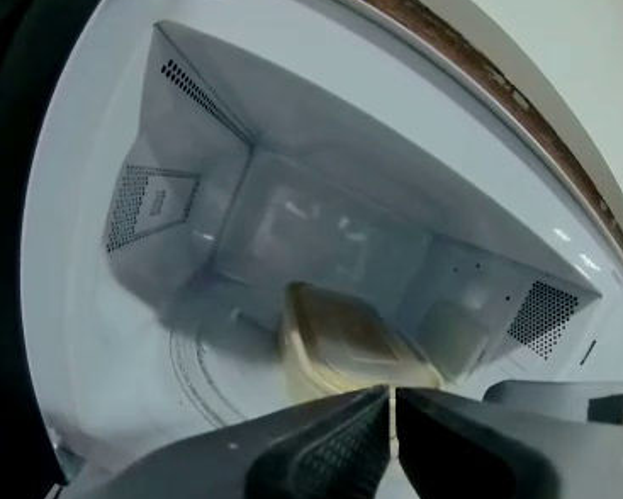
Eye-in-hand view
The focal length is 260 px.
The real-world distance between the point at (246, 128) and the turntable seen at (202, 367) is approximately 19.9 cm.
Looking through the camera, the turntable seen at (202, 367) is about 17.5 cm away.
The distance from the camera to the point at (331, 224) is 35.2 cm.
